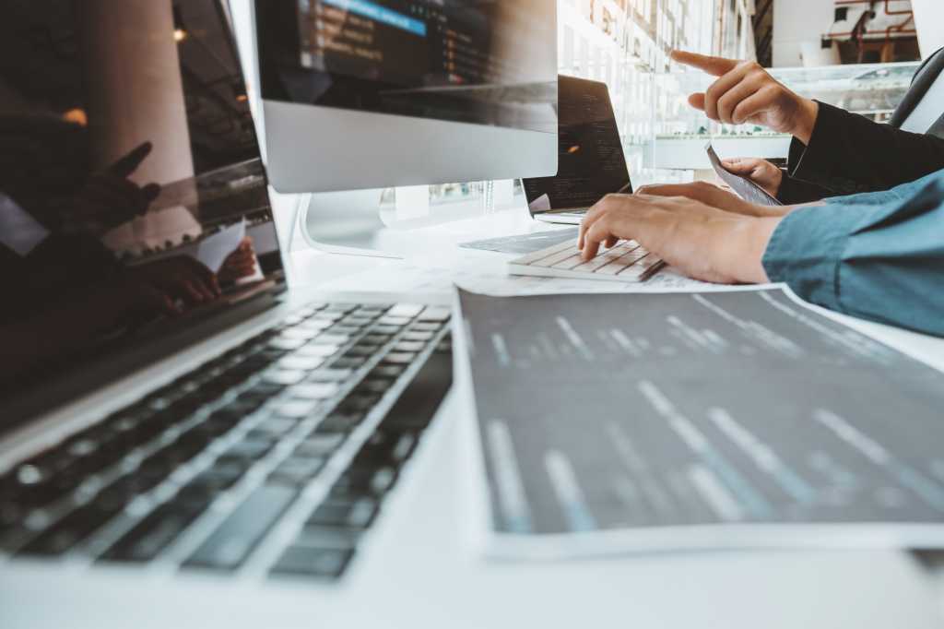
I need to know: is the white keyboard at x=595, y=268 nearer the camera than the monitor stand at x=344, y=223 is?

yes

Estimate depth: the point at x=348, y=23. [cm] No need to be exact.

approx. 67 centimetres

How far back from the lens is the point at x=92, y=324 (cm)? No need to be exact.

approx. 49 centimetres

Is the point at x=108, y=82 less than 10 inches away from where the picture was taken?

no

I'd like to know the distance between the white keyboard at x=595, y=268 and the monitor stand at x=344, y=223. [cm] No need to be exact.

approx. 38 centimetres

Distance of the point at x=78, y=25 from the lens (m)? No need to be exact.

approx. 0.52 metres

